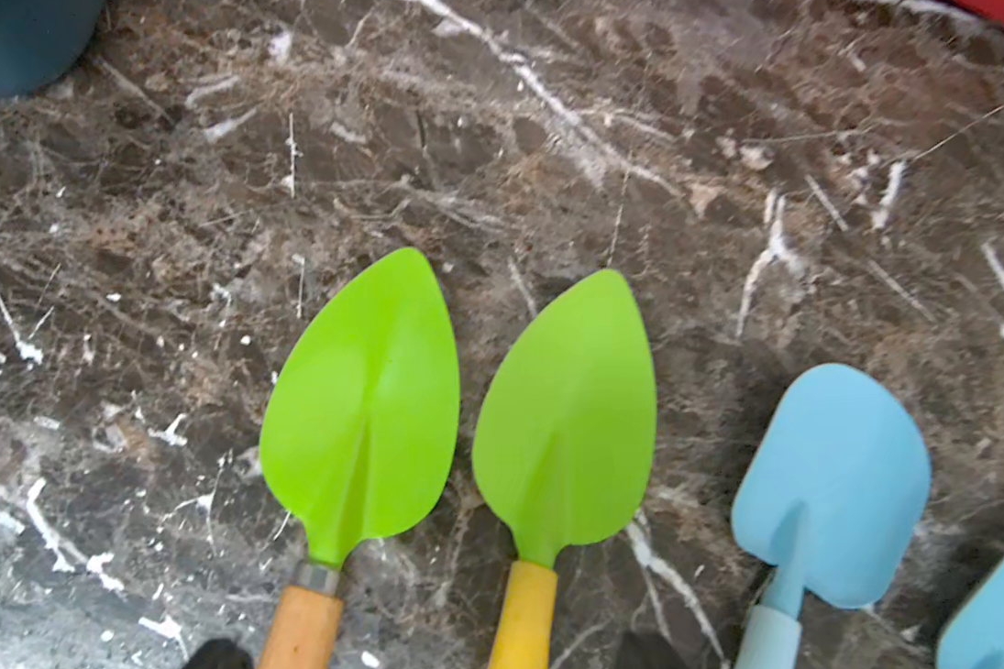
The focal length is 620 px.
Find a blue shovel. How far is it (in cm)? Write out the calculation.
Pixel: (836, 486)
Opposite edges: (732, 527), (879, 597)
Apparent span = √((879 − 732)² + (597 − 527)²) = 163 px
Actual span ≈ 6.3 cm
Depth = focal length × actual span / apparent span = 620 × 6.3 / 163 = 24.0 cm
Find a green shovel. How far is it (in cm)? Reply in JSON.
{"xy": [366, 398], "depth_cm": 23.7}
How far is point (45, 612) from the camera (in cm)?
21.1
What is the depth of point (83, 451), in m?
0.223
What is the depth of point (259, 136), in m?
0.258
